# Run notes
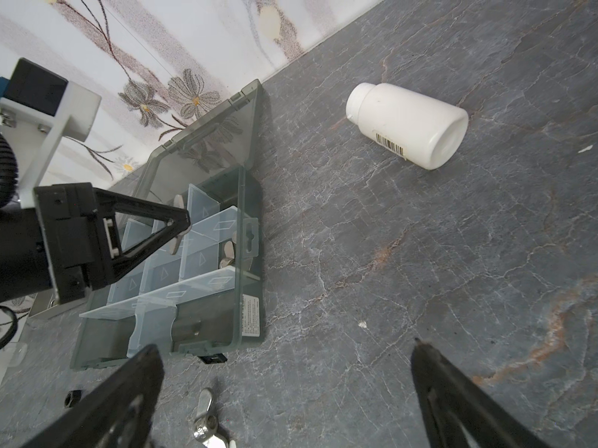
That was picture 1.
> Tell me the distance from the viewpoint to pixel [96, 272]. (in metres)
0.16
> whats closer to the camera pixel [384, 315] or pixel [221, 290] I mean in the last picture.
pixel [384, 315]
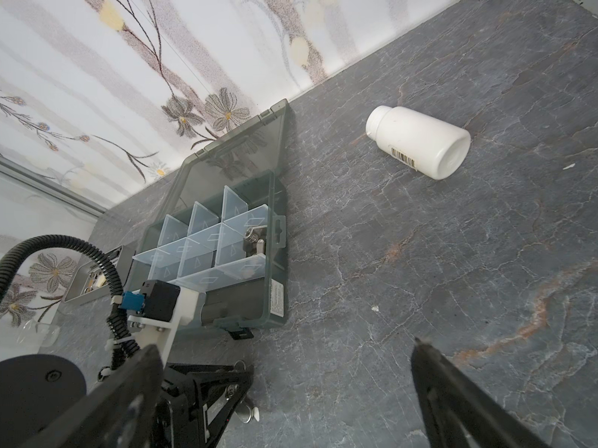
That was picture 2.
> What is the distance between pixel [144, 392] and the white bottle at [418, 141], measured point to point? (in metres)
0.28
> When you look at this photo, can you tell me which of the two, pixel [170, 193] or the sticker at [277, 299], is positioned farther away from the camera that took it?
pixel [170, 193]
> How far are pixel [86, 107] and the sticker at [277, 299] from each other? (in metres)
0.62
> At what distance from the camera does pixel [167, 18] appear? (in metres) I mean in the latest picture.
0.42
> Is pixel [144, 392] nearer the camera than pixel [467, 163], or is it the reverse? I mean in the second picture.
pixel [144, 392]
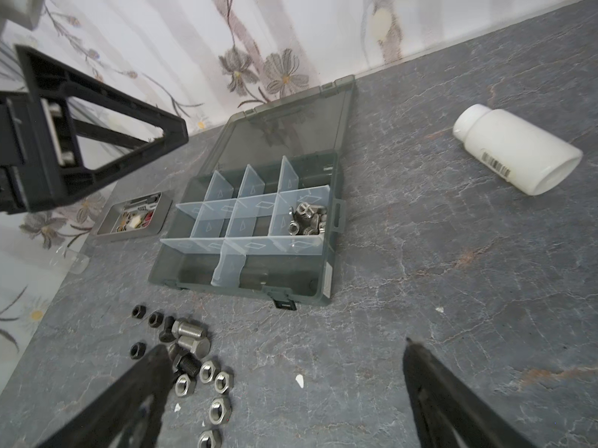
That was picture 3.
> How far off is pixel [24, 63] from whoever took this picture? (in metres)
0.10
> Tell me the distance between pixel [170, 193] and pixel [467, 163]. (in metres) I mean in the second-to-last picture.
0.55
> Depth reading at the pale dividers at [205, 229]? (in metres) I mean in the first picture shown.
0.30
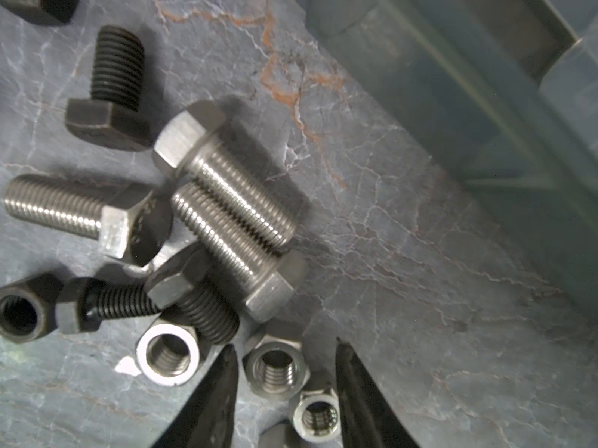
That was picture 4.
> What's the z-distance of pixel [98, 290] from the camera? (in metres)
0.09
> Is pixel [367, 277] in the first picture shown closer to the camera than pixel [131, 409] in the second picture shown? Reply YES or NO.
NO
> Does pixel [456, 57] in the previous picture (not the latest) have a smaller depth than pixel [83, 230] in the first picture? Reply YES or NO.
NO
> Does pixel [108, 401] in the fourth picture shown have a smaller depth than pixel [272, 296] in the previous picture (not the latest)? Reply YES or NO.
YES
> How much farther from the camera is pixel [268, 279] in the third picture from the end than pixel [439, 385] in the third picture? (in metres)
0.20
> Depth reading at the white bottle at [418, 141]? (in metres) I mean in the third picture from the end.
0.26
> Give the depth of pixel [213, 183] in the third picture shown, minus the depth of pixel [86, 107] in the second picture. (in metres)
-0.11
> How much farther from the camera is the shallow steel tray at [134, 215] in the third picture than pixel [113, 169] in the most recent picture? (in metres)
0.49
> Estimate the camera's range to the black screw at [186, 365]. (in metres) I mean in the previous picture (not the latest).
0.33
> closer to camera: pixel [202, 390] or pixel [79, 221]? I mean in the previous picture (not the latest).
pixel [202, 390]
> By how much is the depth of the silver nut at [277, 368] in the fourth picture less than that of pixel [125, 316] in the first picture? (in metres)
0.27
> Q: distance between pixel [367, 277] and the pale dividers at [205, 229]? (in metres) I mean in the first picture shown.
0.19
